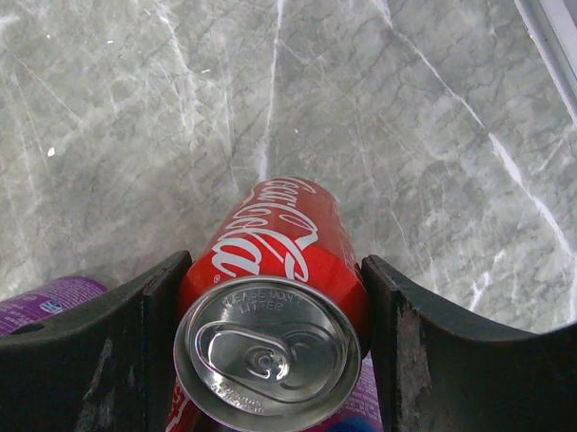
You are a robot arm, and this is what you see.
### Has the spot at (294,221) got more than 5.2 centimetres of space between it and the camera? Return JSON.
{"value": true}

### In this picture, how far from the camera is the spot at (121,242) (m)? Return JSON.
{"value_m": 0.232}

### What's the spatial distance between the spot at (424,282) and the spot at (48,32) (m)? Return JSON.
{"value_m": 0.261}

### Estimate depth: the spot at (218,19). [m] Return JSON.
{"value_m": 0.204}

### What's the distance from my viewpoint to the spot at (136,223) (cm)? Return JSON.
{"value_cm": 22.9}

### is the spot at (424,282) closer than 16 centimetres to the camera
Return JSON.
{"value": false}

